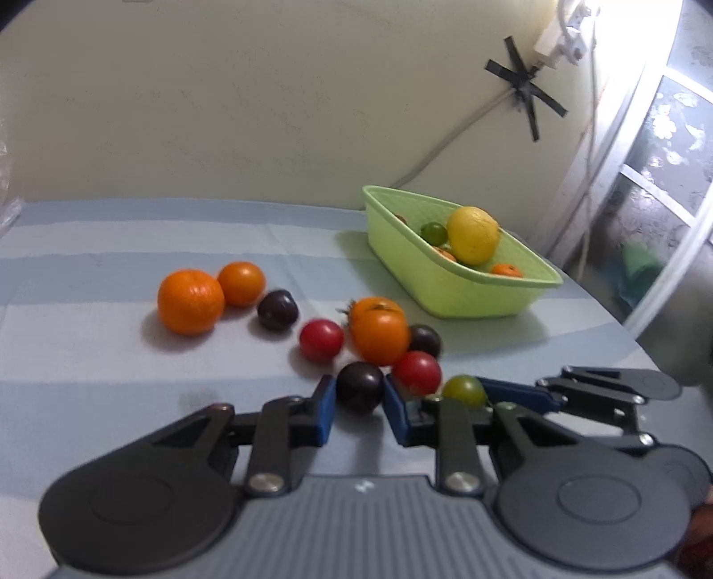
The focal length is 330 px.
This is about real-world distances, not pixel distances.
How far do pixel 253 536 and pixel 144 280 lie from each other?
20.2 centimetres

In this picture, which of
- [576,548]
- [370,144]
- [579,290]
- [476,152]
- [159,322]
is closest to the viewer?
[576,548]

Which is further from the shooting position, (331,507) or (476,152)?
(476,152)

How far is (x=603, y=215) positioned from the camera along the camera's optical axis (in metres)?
0.560

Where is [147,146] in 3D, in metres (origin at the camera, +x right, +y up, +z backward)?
(-0.219, 0.161, -0.252)

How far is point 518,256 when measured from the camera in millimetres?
343

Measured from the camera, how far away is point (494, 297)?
9.95 inches

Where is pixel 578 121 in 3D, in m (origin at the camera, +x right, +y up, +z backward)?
(0.429, 0.371, -0.485)

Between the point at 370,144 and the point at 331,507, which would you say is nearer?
the point at 331,507

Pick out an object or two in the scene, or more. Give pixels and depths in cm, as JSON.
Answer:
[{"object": "striped tablecloth", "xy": [89, 356], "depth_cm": 13.0}, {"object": "dark purple tomato", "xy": [359, 392], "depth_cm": 14.1}]

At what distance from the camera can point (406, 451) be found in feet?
0.523

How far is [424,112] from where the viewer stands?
0.368 metres

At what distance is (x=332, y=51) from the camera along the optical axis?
27.1 cm

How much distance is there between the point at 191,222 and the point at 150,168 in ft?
0.301

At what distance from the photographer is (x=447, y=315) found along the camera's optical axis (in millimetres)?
262

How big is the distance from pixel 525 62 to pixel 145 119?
0.504m

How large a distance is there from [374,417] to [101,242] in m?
0.245

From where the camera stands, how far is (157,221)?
0.824 ft
